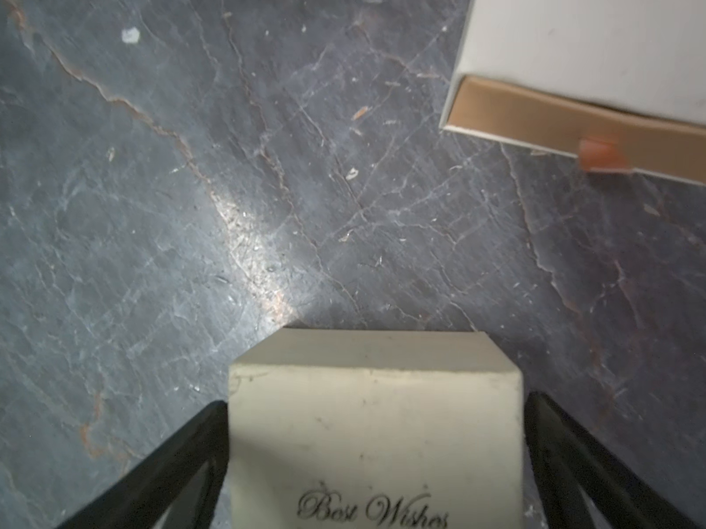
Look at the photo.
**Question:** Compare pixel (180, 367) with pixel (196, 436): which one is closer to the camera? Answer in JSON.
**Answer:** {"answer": "pixel (196, 436)"}

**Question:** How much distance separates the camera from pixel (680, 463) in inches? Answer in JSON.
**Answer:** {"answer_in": 3.9}

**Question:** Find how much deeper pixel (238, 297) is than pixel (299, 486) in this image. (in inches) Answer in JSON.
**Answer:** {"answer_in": 1.7}

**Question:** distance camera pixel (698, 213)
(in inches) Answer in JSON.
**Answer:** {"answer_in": 3.7}

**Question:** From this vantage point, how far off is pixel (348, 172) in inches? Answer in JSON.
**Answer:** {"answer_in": 4.4}

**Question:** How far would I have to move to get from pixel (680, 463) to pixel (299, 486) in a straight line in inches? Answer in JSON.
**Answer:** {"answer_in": 5.1}

